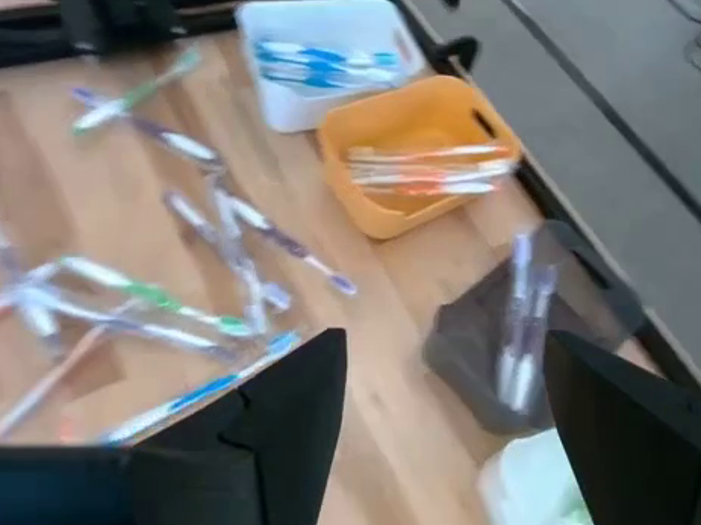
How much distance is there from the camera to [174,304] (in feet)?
1.554

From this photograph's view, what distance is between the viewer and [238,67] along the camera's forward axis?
2.129 feet

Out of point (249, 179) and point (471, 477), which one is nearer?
point (471, 477)

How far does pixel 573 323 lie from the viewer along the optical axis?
523 millimetres

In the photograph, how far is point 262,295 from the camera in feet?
1.615

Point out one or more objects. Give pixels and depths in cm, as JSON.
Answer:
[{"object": "trays", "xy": [423, 150], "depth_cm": 61.5}]

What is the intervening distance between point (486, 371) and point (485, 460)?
0.082m

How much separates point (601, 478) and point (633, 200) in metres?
2.056

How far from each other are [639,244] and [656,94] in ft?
2.996

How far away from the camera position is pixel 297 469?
0.245ft

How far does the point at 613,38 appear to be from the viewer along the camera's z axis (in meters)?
2.324

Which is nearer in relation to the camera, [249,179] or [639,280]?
[249,179]

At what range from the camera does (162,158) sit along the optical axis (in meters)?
0.565

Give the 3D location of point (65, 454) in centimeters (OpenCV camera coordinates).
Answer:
(-2.1, 1.4, 3.8)

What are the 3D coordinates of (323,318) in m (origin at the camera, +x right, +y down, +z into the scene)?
(-0.026, 0.056, 0.498)

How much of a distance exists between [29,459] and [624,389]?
74 mm

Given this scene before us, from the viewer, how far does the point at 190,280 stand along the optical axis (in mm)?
499

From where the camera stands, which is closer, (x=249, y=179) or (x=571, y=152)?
(x=249, y=179)
